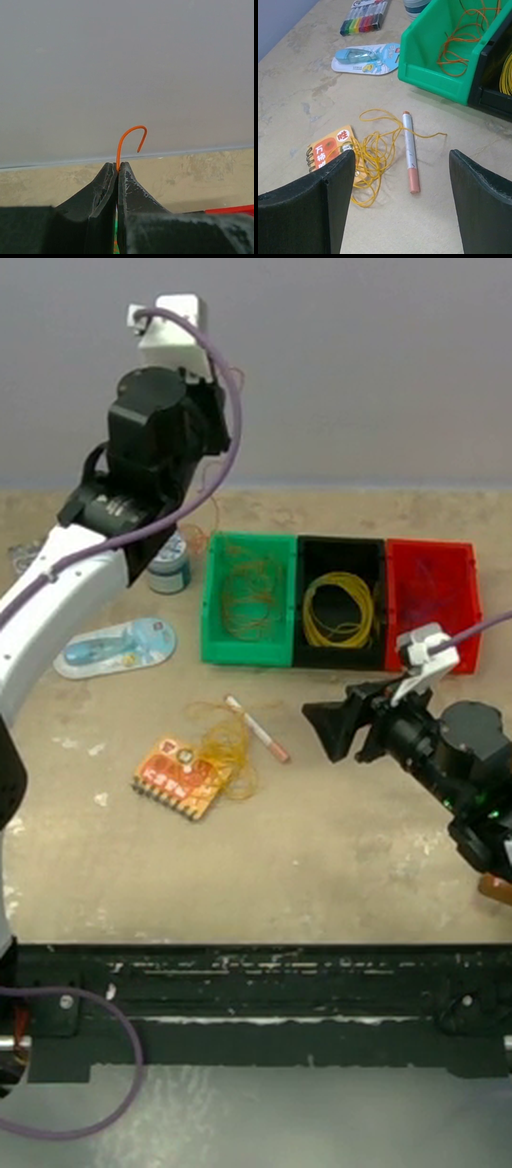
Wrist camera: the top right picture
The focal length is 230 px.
- left/right shift for the pink cap seen at 413,181: right: 1.4 centimetres
- jaw tip to the small orange notebook seen at 328,150 distance: 23.8 centimetres
- fingers to the pink cap seen at 413,181 forward along the gripper's axis: 5.0 centimetres
